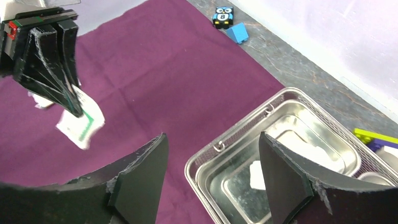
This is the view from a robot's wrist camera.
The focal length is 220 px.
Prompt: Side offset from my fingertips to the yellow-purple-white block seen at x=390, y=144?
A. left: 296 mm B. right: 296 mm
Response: B.

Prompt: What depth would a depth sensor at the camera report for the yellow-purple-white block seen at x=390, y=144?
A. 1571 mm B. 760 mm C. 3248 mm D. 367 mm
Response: D.

